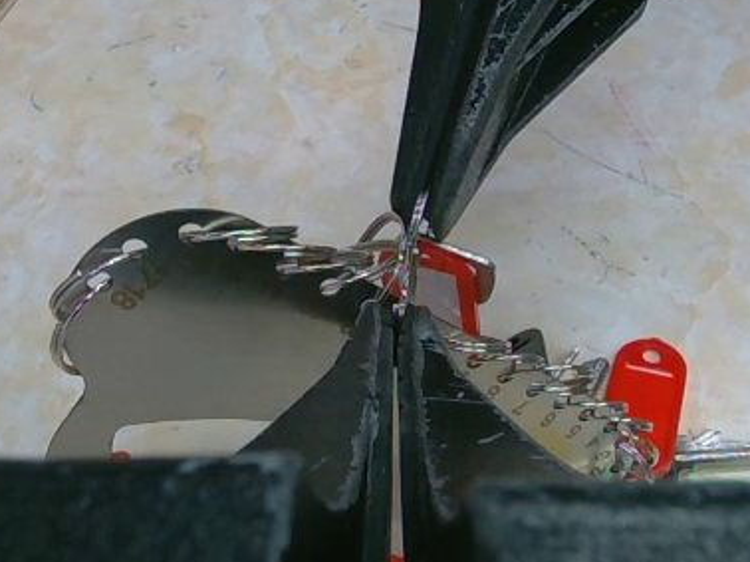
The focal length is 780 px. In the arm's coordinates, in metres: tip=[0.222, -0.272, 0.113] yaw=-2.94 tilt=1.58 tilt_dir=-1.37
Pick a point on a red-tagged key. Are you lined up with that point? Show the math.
Red-tagged key: at (647, 376)
Where the gripper would land if it went straight down: (400, 327)
Offset right in the image ≈ 0.058 m
Offset up in the image ≈ 0.033 m, ignoring height (the point only appears below the landing spot because of the viewpoint)
Image right, in the arm's axes = (cos(yaw), sin(yaw)) = (cos(-2.94), sin(-2.94)) = (-0.980, -0.200)
Image up, in the arm's axes = (-sin(yaw), cos(yaw)) = (0.200, -0.980)
Move = offset right × image right + offset up × image up = 0.058 × (-0.980, -0.200) + 0.033 × (0.200, -0.980) = (-0.050, -0.044) m
Target = tip + move = (0.222, -0.272) + (-0.050, -0.044) = (0.172, -0.316) m
Length of the move = √((-0.050)² + (-0.044)²) = 0.067 m
Lined up (within 0.02 m)? 0.067 ≥ 0.02, so no
